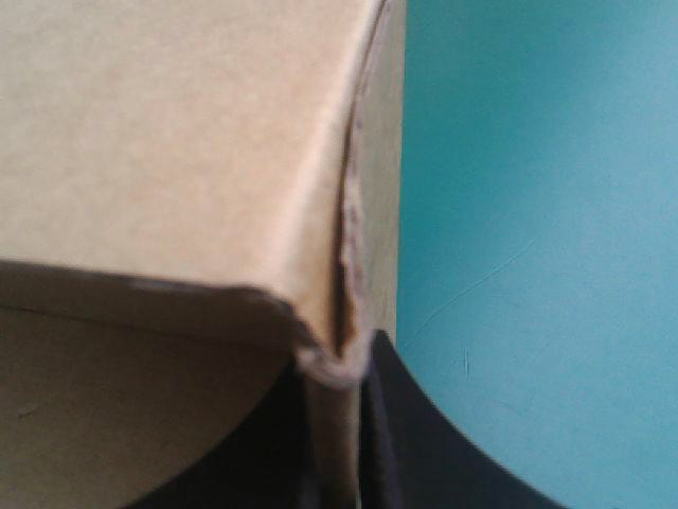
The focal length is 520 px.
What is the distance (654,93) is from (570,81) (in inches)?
1.78

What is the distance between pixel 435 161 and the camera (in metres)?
0.30

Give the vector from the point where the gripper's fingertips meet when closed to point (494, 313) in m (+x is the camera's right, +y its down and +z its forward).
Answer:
(0.071, 0.007, 0.122)

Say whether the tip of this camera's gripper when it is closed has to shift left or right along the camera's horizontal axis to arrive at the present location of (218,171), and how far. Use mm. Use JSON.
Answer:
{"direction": "left", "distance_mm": 23}

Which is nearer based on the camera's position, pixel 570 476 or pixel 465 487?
pixel 465 487

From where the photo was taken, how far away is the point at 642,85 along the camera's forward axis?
30.6cm

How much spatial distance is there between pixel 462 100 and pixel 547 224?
0.10 metres

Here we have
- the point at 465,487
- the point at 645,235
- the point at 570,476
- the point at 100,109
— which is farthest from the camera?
the point at 645,235

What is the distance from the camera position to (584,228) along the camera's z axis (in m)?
0.26

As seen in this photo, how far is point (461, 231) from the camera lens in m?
0.27

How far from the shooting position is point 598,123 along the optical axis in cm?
29.7

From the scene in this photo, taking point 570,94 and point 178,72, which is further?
point 570,94

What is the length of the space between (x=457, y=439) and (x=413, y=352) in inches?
6.53

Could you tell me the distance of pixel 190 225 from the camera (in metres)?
0.09

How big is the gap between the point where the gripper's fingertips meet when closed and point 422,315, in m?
0.13

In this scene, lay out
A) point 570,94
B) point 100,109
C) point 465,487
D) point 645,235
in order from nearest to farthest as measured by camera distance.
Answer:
point 465,487 < point 100,109 < point 645,235 < point 570,94

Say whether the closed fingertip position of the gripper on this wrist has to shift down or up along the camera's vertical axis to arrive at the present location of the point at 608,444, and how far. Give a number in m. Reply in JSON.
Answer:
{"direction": "down", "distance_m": 0.051}

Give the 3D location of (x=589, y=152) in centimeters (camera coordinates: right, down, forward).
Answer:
(13.7, -4.2, 28.7)

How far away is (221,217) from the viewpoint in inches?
3.49

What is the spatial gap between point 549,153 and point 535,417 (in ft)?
0.48

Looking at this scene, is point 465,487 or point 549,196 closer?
point 465,487

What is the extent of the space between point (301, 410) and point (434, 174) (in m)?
0.23

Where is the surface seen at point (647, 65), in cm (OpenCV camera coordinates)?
(18.4, -9.8, 31.4)

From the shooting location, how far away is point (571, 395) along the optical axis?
8.58 inches

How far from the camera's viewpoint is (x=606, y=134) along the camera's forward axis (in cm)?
29.2

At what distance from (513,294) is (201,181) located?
0.19 meters

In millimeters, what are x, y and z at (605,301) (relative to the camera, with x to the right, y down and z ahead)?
(121, 33, 238)
